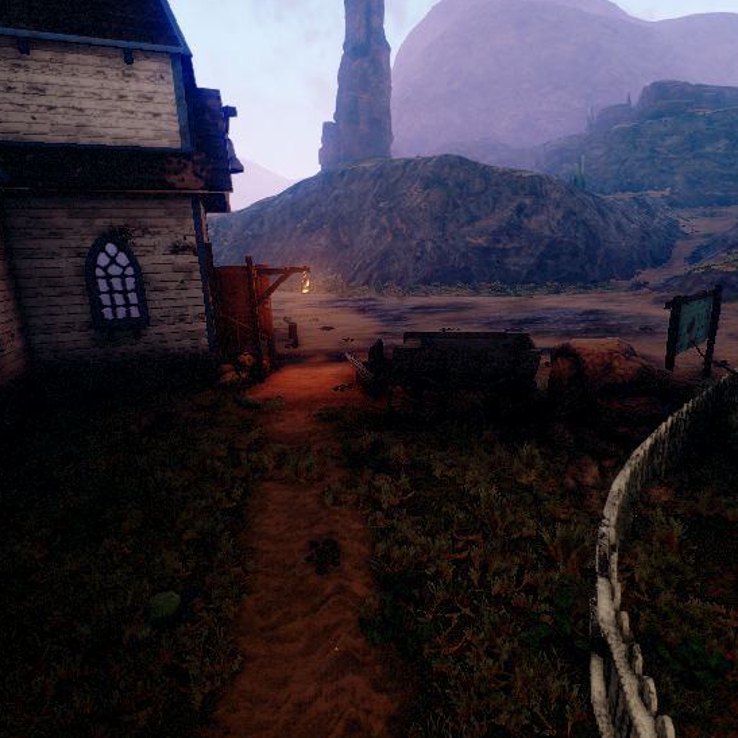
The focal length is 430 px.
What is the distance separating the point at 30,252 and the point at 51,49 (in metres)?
4.30

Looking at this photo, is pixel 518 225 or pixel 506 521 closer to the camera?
pixel 506 521

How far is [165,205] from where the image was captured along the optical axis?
33.7ft

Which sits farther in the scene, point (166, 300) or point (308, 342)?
point (308, 342)

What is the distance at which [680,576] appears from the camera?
4525 mm

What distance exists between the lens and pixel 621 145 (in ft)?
192

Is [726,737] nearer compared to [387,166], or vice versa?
[726,737]

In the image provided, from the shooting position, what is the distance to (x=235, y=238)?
5412 cm

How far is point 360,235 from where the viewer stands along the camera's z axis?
45100 mm

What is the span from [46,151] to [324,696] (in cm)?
1132

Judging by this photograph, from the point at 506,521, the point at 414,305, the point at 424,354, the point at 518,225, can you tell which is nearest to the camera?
the point at 506,521

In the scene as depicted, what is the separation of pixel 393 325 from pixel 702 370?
11.7 metres

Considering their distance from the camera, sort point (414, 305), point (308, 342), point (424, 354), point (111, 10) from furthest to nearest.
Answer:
point (414, 305) → point (308, 342) → point (111, 10) → point (424, 354)

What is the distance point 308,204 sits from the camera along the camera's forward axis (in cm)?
5351

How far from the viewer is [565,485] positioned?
607 cm

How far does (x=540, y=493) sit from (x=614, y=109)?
85.2 m

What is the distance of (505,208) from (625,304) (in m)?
16.7

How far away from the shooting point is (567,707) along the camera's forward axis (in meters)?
3.34

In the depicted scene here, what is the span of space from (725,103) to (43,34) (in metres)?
83.8

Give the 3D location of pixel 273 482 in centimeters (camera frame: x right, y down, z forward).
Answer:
(-148, 176, 692)

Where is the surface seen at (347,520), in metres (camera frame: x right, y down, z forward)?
(-0.27, 2.00, 5.90)

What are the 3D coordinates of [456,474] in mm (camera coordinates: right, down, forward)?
(1377, 1620, 6763)

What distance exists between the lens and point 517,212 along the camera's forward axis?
36065 mm
